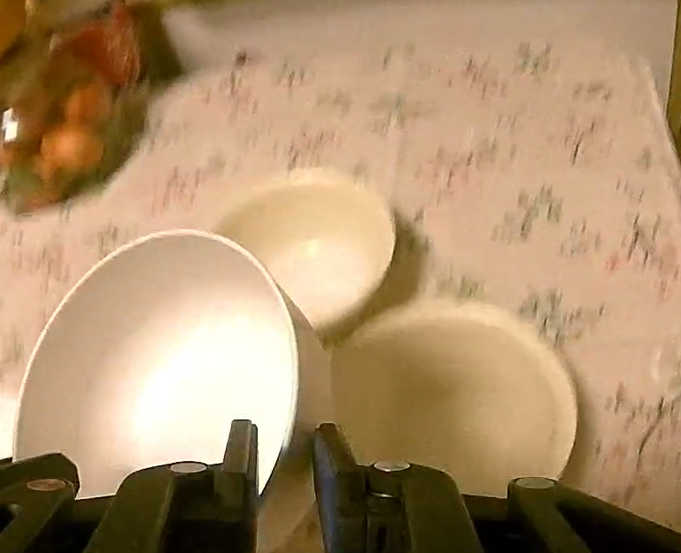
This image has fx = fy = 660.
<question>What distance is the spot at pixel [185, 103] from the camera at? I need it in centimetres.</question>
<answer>~52.6 centimetres</answer>
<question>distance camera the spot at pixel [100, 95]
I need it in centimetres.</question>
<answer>~47.1 centimetres</answer>
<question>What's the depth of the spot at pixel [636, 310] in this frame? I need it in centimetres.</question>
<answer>~32.7 centimetres</answer>
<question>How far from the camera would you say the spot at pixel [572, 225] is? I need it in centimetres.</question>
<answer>~37.5 centimetres</answer>
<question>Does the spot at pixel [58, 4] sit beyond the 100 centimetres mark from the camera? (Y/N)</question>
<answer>N</answer>
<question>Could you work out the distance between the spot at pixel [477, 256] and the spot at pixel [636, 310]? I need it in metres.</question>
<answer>~0.097 metres</answer>
